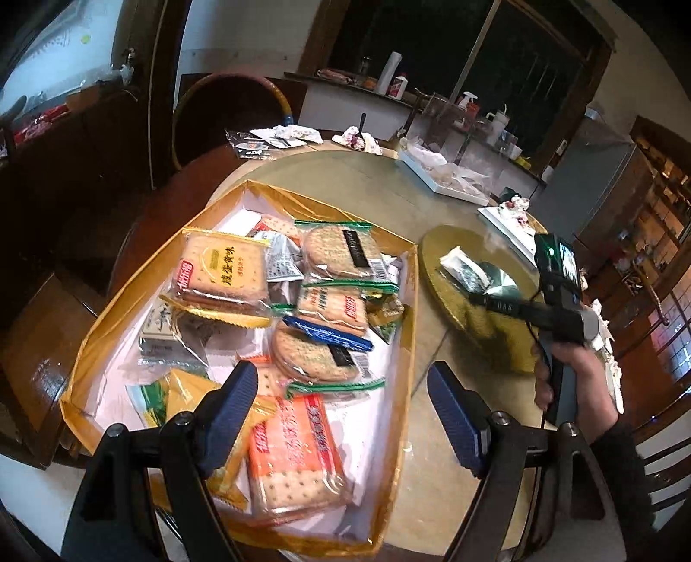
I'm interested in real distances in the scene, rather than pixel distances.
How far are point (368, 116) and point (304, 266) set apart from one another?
151.8 centimetres

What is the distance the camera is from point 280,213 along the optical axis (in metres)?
0.315

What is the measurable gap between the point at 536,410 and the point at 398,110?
5.285 feet

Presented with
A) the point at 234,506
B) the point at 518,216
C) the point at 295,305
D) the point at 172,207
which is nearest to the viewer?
the point at 234,506

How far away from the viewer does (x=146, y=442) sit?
6.0 centimetres

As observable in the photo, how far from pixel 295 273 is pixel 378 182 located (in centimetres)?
43.2

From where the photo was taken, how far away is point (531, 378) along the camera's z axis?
33.2 centimetres

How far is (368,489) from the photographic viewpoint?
152 millimetres

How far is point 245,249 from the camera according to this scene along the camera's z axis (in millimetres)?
205

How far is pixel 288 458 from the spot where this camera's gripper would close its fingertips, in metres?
0.074

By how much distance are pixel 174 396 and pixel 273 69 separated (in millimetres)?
1625

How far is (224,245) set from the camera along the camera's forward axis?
0.196 metres

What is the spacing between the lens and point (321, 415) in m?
0.166

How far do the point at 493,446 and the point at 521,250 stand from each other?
68.9 cm

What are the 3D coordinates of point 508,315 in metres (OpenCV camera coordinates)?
(0.180, 0.025, 0.248)

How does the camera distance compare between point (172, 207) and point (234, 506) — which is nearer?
point (234, 506)

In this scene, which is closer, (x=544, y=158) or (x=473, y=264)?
(x=473, y=264)

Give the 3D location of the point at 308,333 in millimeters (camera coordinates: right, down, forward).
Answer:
(-24, 29, 188)

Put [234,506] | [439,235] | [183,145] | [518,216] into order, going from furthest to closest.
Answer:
[183,145], [518,216], [439,235], [234,506]

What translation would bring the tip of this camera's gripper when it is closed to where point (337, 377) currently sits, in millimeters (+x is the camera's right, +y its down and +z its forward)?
(-3, 23, 46)

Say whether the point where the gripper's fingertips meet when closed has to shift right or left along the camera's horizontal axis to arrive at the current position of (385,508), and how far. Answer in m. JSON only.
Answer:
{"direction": "right", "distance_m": 0.027}

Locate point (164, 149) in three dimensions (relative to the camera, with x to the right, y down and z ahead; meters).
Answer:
(-1.069, -0.859, 1.161)

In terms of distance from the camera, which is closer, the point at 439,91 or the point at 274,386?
the point at 274,386

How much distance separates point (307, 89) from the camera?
3.874ft

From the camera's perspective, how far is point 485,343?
0.320 meters

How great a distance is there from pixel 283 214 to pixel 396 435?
0.891 feet

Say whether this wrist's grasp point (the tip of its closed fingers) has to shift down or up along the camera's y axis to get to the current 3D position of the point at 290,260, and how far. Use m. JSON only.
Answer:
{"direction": "up", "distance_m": 0.062}
